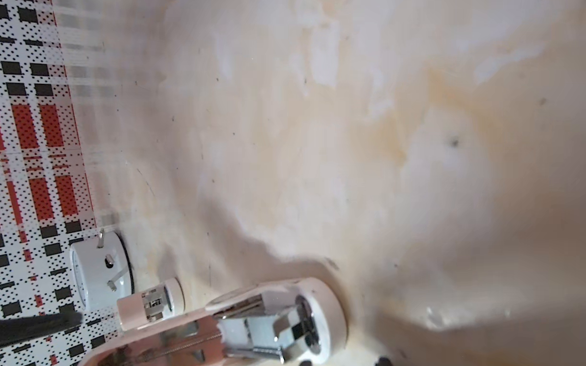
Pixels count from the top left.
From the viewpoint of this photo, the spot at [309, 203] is 11 cm away.
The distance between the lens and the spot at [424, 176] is 7 cm.
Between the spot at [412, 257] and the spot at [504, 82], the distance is 4 cm.
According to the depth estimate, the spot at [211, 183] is 18 cm from the camera.
